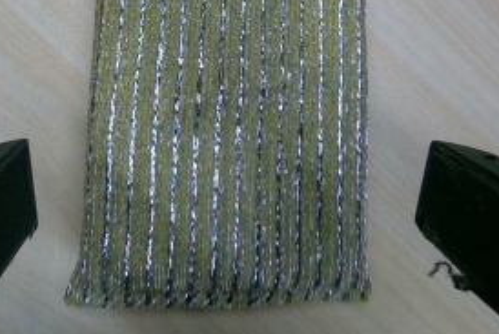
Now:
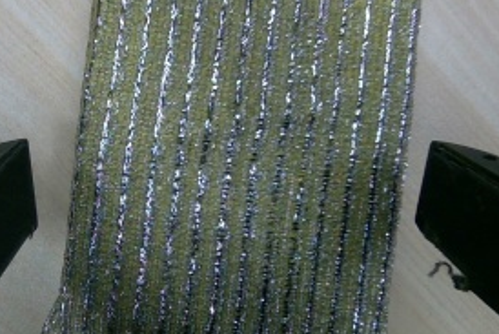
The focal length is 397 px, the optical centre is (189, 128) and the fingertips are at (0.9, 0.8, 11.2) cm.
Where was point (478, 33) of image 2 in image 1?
[417, 16]
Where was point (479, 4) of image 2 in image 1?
out of view
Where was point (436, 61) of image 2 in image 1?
[384, 40]
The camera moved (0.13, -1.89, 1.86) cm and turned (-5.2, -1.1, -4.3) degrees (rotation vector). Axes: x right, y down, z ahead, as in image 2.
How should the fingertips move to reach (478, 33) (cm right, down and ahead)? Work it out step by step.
In image 1: (417, 16)
Lens distortion: small
Corrected for the turn = (417, 16) rotated by (5.2, 1.1, 4.3) degrees = (444, -7)
Shift in y = -7 − 33 = -40 px
Pixels from centre = -7 − 128 = -135 px
Depth = (focal length × move down − pixels from centre × move ahead) / shift = (397 × (-1.89) − (-135) × 1.86) / (-40) = (-750.33 − (-251.1)) / (-40) = -499.23 / (-40) = 12.5 cm
Right of the camera = (x − centre x) × depth / focal length = (478 − 189) × 12.5 / 397 = 9.1 cm
Down from the camera = (y − centre y) × depth / focal length = (33 − 128) × 12.5 / 397 = -3.0 cm
Offset = (right, down, depth) − fingertips = (9.1, -3.0, 12.5) − (0.9, 0.8, 11.2) = (8.2, -3.8, 1.3) cm
Is that point where the fingertips would close? no
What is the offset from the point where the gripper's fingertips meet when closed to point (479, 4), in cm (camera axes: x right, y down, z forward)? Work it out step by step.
In image 1: out of view, so can't triangulate
Depth ≈ 12.3 cm
Right of the camera = (x − centre x) × depth / focal length = (479 − 189) × 12.3 / 397 = 9.0 cm
Down from the camera = (y − centre y) × depth / focal length = (4 − 128) × 12.3 / 397 = -3.8 cm
Offset = (right, down, depth) − fingertips = (9.0, -3.8, 12.3) − (0.9, 0.8, 11.2) = (8.1, -4.6, 1.1) cm
Is that point where the fingertips would close? no
